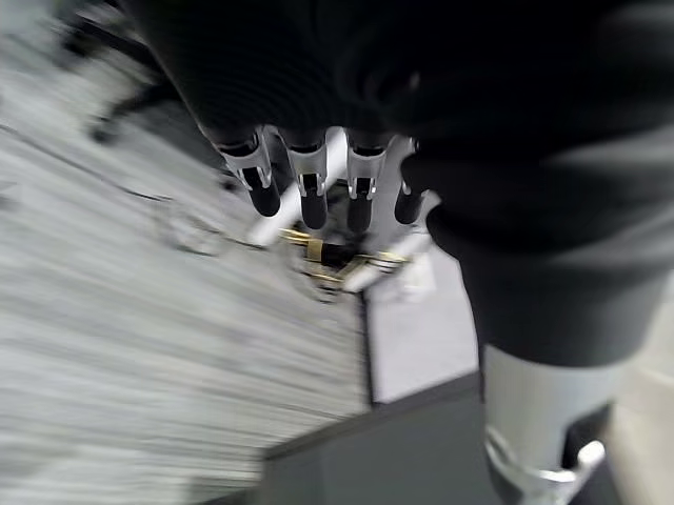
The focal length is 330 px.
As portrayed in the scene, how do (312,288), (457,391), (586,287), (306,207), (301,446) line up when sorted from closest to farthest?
(586,287) < (306,207) < (457,391) < (301,446) < (312,288)

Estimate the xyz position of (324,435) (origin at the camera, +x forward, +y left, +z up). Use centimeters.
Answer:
(34.7, 2.1, -17.1)

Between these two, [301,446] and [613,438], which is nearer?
[613,438]

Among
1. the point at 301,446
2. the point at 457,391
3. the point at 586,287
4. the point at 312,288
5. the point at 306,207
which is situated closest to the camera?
the point at 586,287

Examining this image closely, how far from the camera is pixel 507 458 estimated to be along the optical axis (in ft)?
0.29

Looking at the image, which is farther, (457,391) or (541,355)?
(457,391)

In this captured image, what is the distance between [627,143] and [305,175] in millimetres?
110

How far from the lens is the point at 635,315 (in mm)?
57

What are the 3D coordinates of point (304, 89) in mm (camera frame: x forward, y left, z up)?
(61, 7, 34)

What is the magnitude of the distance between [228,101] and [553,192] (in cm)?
6.2

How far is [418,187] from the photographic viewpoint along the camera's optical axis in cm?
6.8

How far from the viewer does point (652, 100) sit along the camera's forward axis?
0.04m

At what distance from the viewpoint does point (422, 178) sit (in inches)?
2.54

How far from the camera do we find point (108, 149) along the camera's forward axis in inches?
29.62

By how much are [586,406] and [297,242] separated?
962mm

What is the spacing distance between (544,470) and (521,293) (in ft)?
0.18

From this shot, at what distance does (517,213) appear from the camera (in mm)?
53

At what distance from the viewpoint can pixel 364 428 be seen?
307 mm

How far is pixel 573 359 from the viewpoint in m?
0.06

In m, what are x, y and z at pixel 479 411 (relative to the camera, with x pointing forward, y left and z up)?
(0.236, -0.097, -0.099)

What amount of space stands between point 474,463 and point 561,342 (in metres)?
0.21

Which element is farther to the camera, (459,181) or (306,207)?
(306,207)

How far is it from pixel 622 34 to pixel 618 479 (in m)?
0.22
